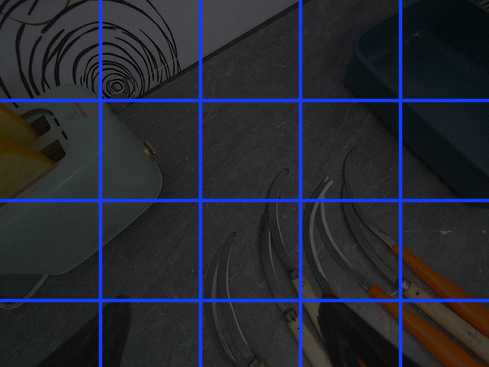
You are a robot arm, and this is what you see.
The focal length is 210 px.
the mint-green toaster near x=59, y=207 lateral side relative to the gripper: left
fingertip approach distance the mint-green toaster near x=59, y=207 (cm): 12
